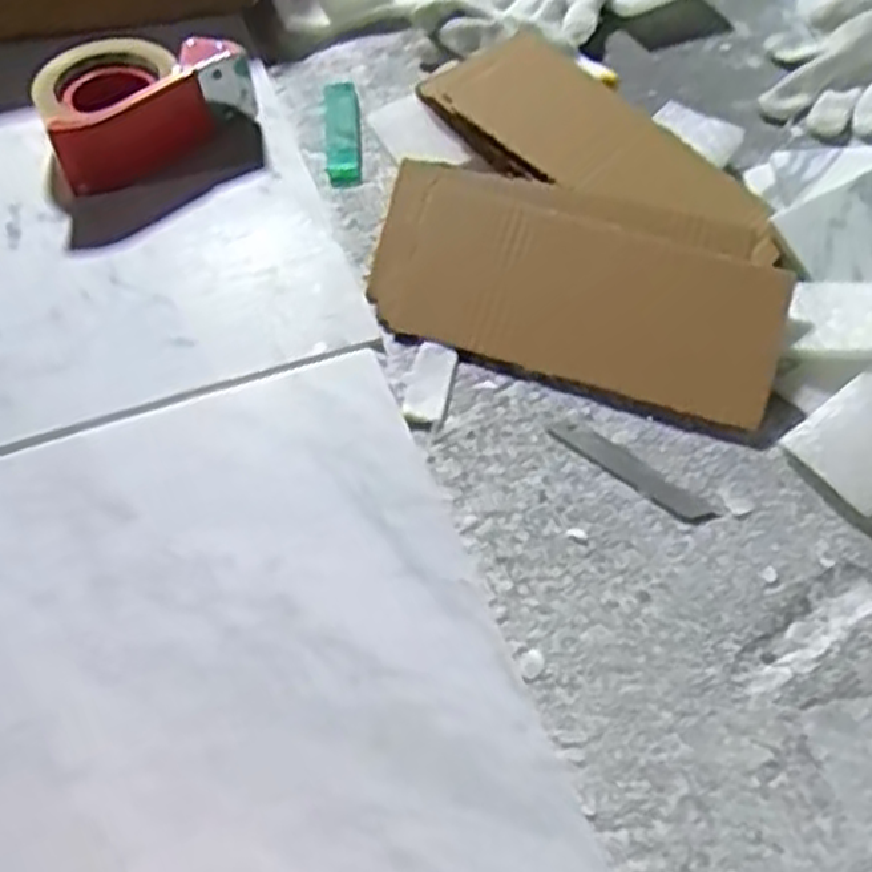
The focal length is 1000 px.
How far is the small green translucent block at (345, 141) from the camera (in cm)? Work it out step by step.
Edges: (341, 81), (344, 187)
Real size: about 7.9 cm
Size in the image = sqrt((344 - 341)^2 + (187 - 81)^2) = 106 px
Depth = focal length * real size / size in the image = 1000 * 7.9 / 106 = 74.5 cm
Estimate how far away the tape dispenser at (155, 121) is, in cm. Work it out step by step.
Edges: (48, 139), (247, 57)
Real size: about 15.9 cm
Size in the image = sqrt((247 - 48)^2 + (139 - 57)^2) = 215 px
Depth = focal length * real size / size in the image = 1000 * 15.9 / 215 = 74.0 cm
